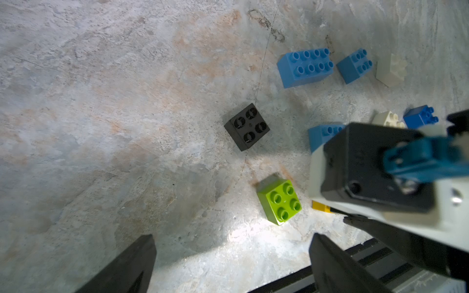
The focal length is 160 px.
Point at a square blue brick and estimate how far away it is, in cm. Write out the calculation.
Pixel: (355, 66)
Edges: (349, 55), (361, 76)
Span in pixels = sqrt((361 - 349)^2 + (76 - 55)^2) = 24 px
Actual span: about 3.1 cm
Depth = focal length * actual span / span in pixels = 160 * 3.1 / 24 = 20.7 cm
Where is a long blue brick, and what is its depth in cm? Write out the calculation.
Pixel: (305, 67)
Edges: (279, 72), (331, 61)
Span in pixels = sqrt((331 - 279)^2 + (72 - 61)^2) = 53 px
Actual span: about 6.5 cm
Depth = focal length * actual span / span in pixels = 160 * 6.5 / 53 = 19.6 cm
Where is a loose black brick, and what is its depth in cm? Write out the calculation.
Pixel: (247, 125)
Edges: (236, 114), (257, 141)
Span in pixels = sqrt((257 - 236)^2 + (141 - 114)^2) = 34 px
Actual span: about 3.1 cm
Depth = focal length * actual span / span in pixels = 160 * 3.1 / 34 = 14.6 cm
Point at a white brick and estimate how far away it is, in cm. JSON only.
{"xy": [391, 69], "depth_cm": 24.6}
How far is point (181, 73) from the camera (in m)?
0.166
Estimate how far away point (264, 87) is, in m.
0.195
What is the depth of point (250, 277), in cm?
16.1
